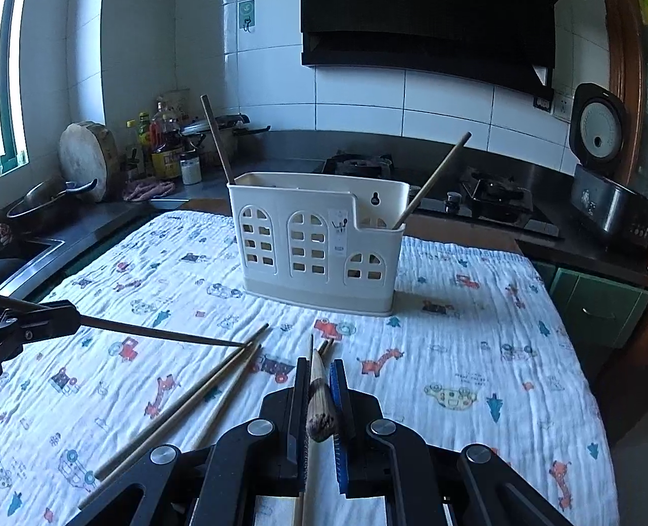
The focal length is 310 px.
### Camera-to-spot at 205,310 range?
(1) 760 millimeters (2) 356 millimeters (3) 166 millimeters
(2) 356 millimeters

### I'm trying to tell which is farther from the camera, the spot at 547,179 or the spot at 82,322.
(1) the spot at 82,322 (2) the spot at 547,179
(2) the spot at 547,179

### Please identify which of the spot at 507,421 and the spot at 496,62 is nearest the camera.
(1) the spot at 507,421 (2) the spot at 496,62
(1) the spot at 507,421

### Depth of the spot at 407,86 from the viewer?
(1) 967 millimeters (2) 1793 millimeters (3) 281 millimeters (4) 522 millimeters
(1) 967 millimeters

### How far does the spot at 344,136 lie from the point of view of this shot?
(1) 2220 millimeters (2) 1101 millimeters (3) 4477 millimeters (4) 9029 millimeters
(2) 1101 millimeters

